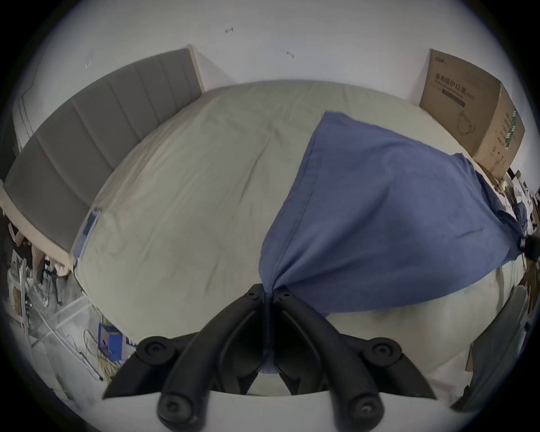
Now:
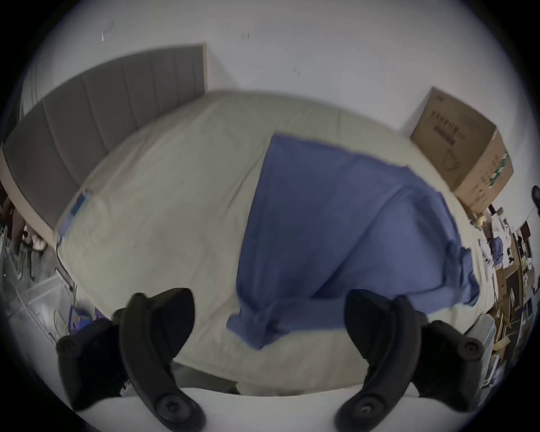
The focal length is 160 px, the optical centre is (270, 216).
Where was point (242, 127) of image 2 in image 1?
[244, 117]
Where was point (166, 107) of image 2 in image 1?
[165, 115]
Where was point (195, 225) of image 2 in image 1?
[206, 226]
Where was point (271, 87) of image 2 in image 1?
[268, 75]
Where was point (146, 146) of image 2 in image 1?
[149, 155]
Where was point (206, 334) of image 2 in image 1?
hidden
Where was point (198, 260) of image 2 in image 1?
[212, 263]
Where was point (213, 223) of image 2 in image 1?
[225, 220]
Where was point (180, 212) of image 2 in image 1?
[188, 214]
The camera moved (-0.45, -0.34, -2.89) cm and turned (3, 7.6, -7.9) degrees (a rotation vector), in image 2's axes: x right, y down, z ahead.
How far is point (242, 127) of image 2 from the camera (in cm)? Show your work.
Match in image 1: (244, 117)
Lens distortion: too large to triangulate
Estimated depth ≈ 42.2 cm
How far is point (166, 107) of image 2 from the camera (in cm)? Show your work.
Match in image 1: (165, 115)
Lens distortion: too large to triangulate
Estimated depth ≈ 53.2 cm
